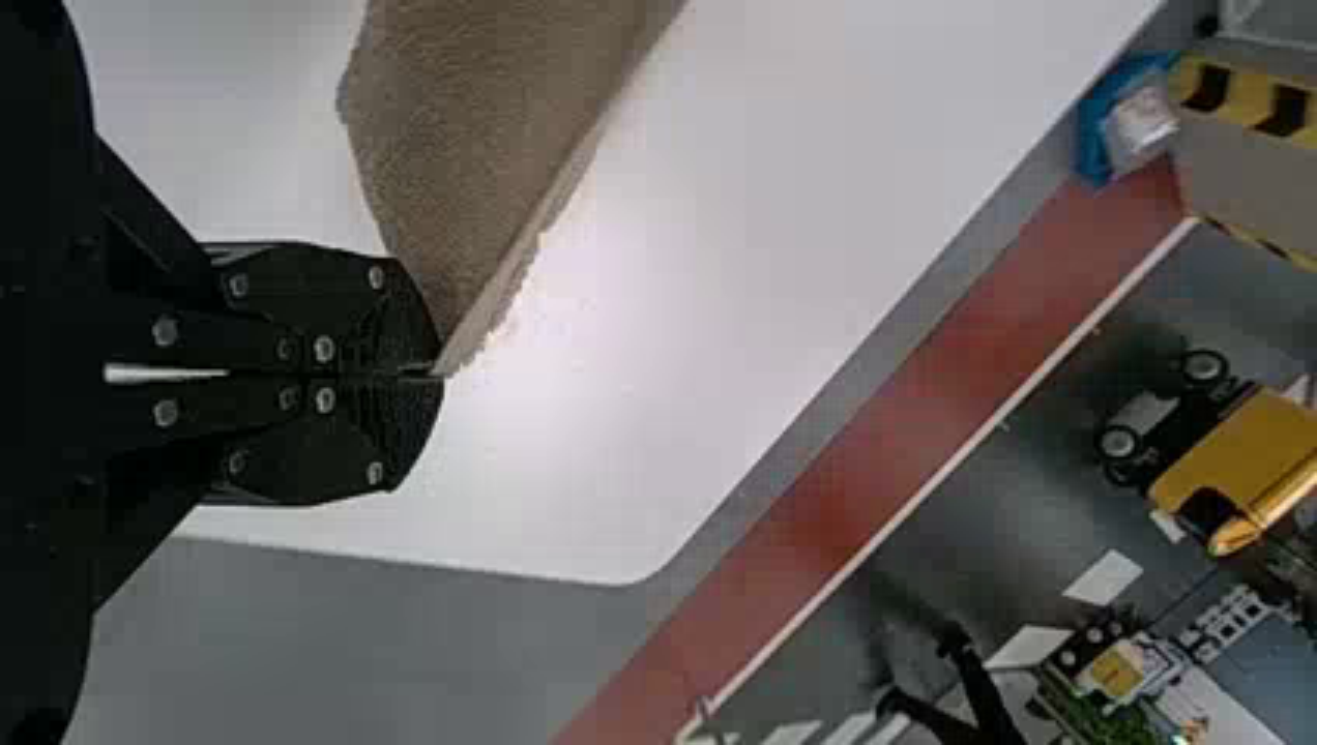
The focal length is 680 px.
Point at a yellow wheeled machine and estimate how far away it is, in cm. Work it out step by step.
Pixel: (1209, 442)
Endpoints: (1169, 510), (1260, 385)
Span in the image = √((1260 - 1169)² + (510 - 385)²) = 155 px
Real span ≈ 74.1 cm
Distance = focal length · real span / span in the image = 680 · 74.1 / 155 = 325.1 cm
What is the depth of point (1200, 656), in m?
10.565
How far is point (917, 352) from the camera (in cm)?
211.3
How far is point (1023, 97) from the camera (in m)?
0.423
